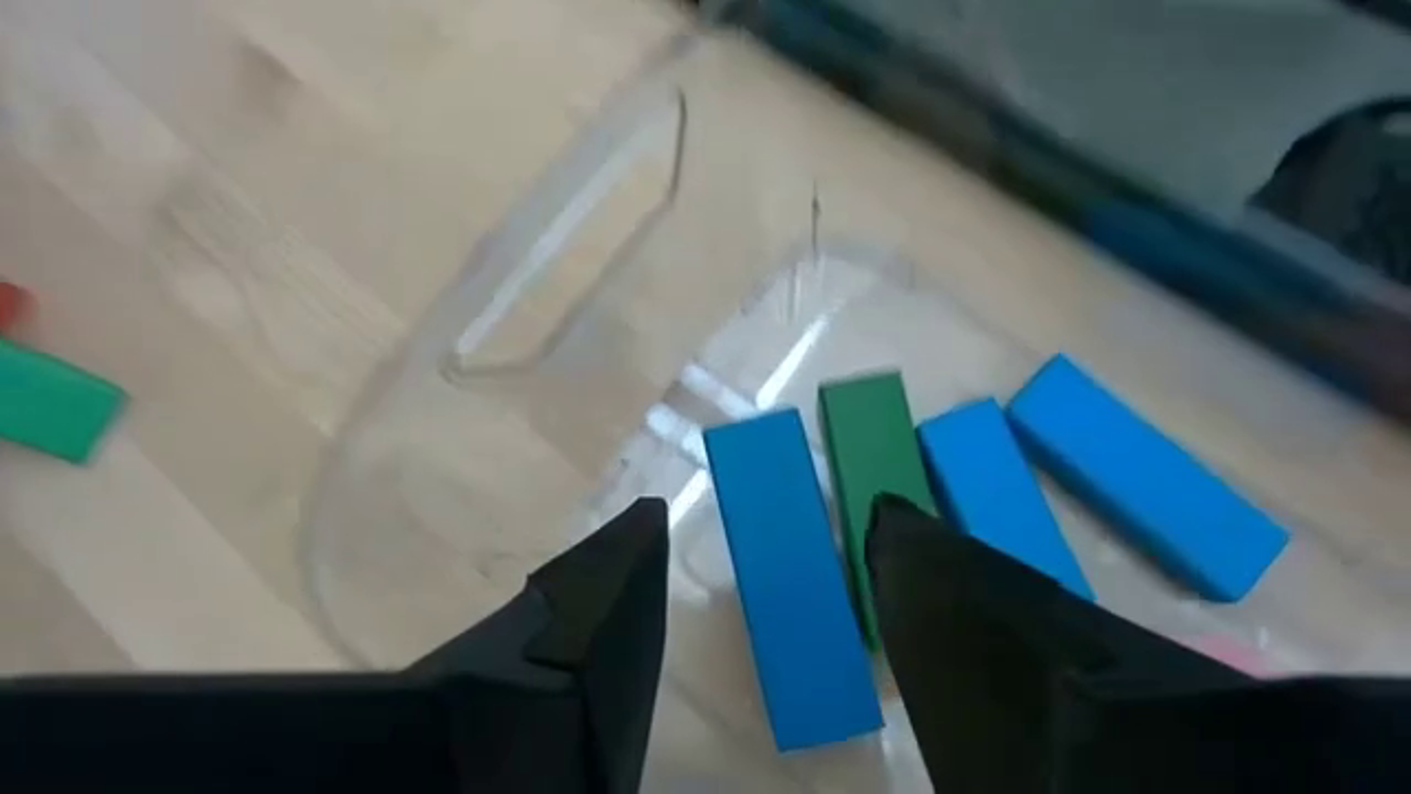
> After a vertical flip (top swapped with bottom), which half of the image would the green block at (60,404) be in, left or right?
Left.
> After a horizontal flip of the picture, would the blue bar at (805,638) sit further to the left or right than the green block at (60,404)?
Left.
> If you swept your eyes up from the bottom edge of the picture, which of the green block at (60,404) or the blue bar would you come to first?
The blue bar.
